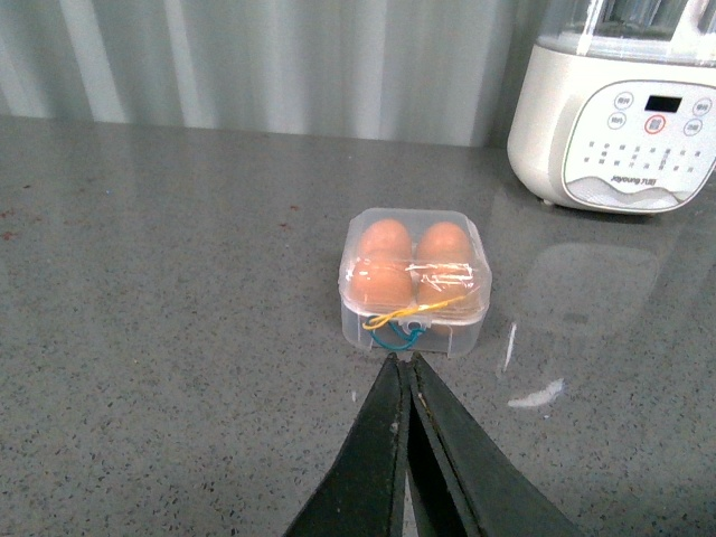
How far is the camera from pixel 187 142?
0.705 metres

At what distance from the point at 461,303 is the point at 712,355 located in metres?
0.196

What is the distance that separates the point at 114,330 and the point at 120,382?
2.14 inches

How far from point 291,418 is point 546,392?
0.160 m

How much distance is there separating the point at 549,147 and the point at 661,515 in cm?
38.4

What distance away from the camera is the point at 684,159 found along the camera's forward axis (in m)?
0.456

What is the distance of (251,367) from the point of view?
0.288 meters

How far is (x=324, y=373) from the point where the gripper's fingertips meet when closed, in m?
0.193

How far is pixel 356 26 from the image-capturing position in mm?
658

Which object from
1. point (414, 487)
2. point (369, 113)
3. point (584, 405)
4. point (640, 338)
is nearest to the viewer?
point (414, 487)

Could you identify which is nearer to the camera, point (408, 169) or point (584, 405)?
point (584, 405)

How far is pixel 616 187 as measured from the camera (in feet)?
1.566

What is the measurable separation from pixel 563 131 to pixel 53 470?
1.673 feet

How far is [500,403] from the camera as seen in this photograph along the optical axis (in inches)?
10.71

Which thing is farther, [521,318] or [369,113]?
[369,113]

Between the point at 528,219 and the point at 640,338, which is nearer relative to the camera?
the point at 640,338

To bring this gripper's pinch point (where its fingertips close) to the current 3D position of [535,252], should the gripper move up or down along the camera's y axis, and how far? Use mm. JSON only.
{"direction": "up", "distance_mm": 44}

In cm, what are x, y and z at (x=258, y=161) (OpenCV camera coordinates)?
(-14.1, -16.3, 64.1)

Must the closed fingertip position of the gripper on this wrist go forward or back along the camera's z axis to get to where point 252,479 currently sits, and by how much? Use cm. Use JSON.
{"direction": "forward", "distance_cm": 12.1}

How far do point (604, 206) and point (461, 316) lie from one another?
0.308 metres

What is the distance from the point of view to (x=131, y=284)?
0.361 meters

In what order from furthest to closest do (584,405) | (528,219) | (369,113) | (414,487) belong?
(369,113), (528,219), (584,405), (414,487)

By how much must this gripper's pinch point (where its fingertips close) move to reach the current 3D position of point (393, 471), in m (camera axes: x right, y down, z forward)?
(-0.004, 0.007, -0.037)

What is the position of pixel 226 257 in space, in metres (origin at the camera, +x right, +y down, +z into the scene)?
(-0.118, -0.016, 0.403)

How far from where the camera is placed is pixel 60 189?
52.0cm

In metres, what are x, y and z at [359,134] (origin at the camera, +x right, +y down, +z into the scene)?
(0.004, -0.234, 0.742)

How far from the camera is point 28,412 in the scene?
0.250 metres
